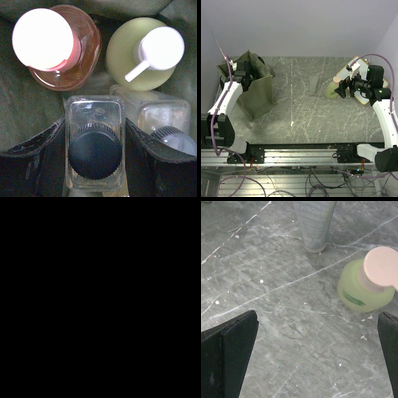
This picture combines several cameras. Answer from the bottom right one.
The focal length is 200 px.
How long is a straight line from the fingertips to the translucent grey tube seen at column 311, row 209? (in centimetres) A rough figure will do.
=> 19
